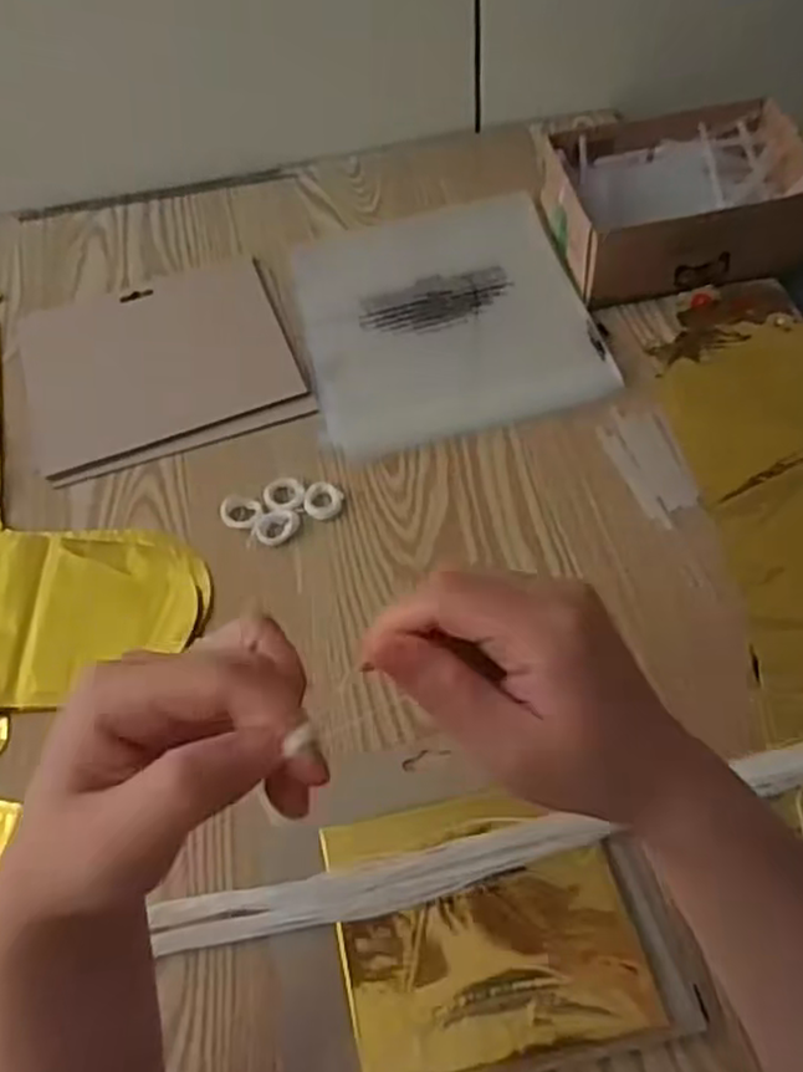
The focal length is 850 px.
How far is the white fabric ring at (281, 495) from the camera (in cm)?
56.1
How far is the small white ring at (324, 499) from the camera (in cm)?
55.7
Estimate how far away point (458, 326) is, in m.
0.643
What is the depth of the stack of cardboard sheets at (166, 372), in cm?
63.6
